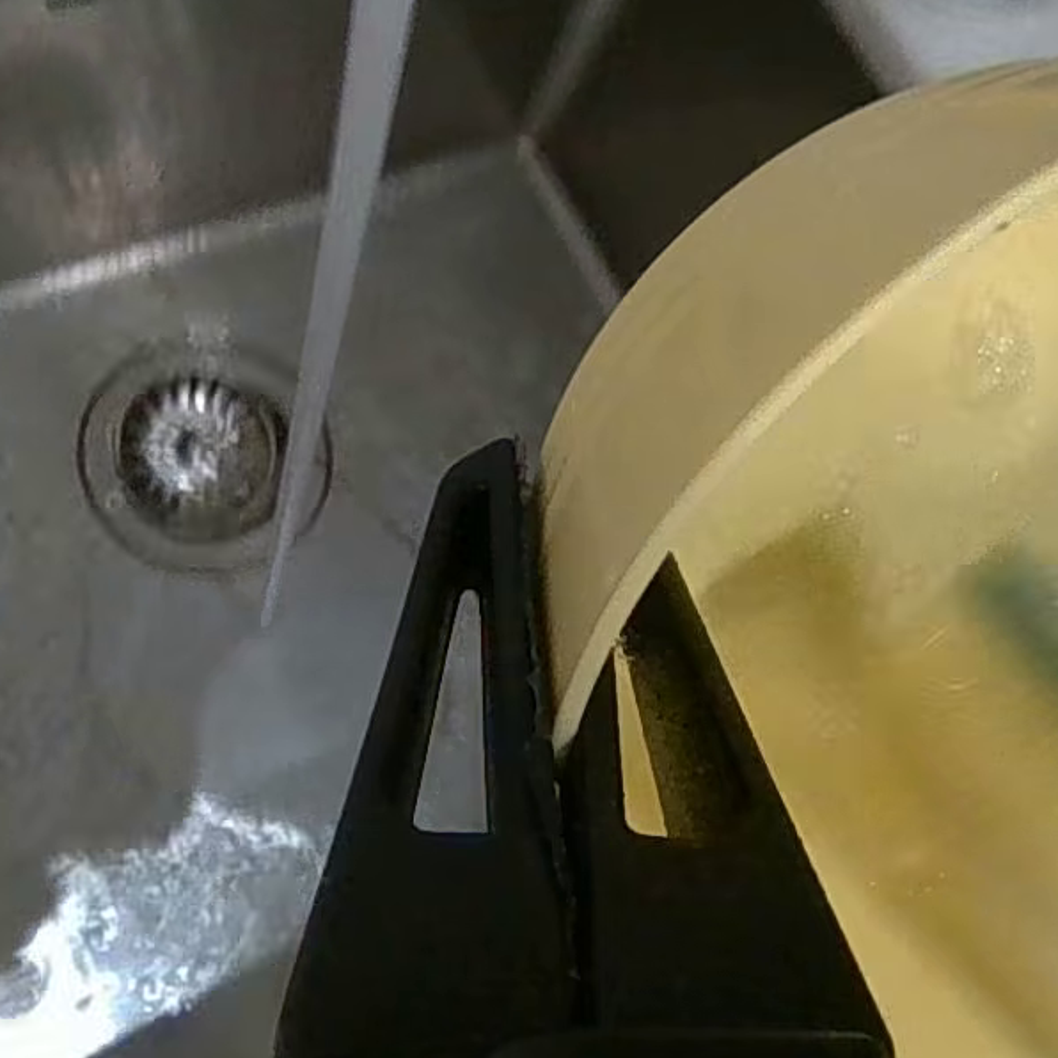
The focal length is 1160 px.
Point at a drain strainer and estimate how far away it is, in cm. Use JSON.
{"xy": [185, 435], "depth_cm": 54.8}
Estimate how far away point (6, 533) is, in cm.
51.6
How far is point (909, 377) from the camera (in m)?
0.153
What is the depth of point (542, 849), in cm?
8.7
